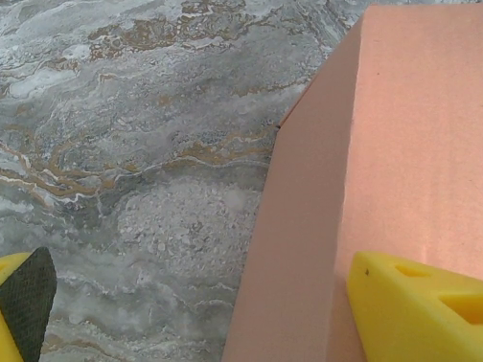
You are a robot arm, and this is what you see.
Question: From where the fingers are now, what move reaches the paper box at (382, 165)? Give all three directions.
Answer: 0.054 m right, 0.016 m up, 0.026 m forward.

